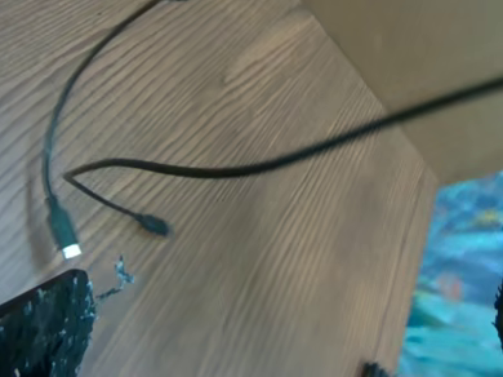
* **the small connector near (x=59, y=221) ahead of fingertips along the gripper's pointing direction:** 20.9 centimetres
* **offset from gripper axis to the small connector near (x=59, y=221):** Left by 19.8 centimetres; down by 13.5 centimetres
